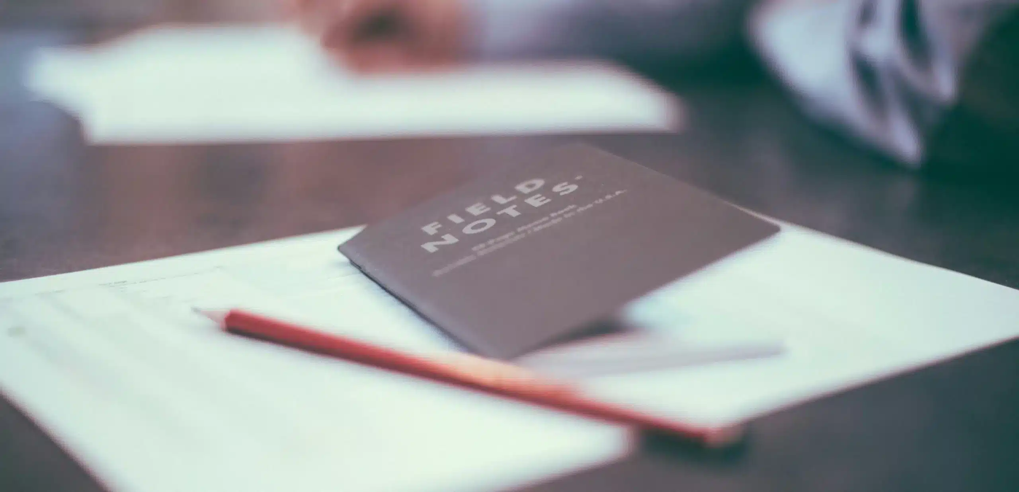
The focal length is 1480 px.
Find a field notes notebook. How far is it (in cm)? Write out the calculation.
Location: (547, 249)
Opposite edges: (370, 276), (777, 227)
Apparent size = sqrt((777 - 370)^2 + (276 - 227)^2) = 410 px
Actual size: about 14.2 cm
Distance from the camera = focal length * actual size / apparent size = 1480 * 14.2 / 410 = 51.3 cm
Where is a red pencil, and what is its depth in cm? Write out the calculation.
Location: (466, 375)
Opposite edges: (197, 310), (735, 440)
Apparent size = sqrt((735 - 197)^2 + (440 - 310)^2) = 553 px
Actual size: about 17.1 cm
Distance from the camera = focal length * actual size / apparent size = 1480 * 17.1 / 553 = 45.8 cm
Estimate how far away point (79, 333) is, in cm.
49.3
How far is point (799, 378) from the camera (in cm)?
46.6
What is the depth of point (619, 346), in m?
0.48
